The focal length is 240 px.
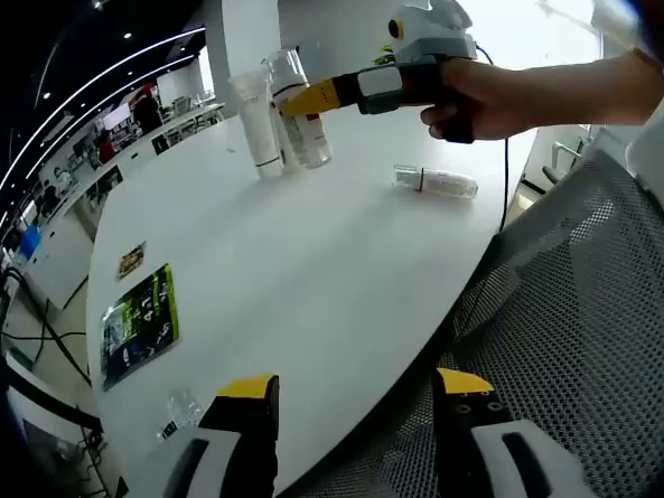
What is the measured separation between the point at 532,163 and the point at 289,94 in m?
2.300

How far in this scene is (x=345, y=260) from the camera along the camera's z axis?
23.2 centimetres

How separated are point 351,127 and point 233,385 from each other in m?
0.592

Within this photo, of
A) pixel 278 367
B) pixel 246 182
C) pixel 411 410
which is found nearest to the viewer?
pixel 411 410

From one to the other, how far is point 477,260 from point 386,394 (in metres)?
0.165

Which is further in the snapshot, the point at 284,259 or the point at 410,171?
the point at 410,171

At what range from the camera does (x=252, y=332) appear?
18.5 centimetres

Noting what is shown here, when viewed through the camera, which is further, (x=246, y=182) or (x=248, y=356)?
(x=246, y=182)

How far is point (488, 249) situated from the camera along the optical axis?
23.3 centimetres

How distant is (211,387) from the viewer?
0.150 m

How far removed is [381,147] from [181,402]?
49.1 cm

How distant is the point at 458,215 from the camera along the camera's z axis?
26.6 cm

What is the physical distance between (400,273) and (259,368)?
150 mm

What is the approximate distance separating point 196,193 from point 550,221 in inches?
20.88

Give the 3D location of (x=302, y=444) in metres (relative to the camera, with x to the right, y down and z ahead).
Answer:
(-0.023, 0.132, 0.119)

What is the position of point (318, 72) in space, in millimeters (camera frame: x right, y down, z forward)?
(-238, -2397, 2539)

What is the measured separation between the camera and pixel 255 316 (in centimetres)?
19.6

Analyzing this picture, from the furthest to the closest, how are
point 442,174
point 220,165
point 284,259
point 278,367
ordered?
point 220,165 → point 442,174 → point 284,259 → point 278,367

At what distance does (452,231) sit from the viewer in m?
0.248

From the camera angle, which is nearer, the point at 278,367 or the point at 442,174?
the point at 278,367

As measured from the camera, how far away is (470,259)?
216 mm

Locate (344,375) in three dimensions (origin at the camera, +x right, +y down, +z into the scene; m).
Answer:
(0.008, 0.092, 0.154)

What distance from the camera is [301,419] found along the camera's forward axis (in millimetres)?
133
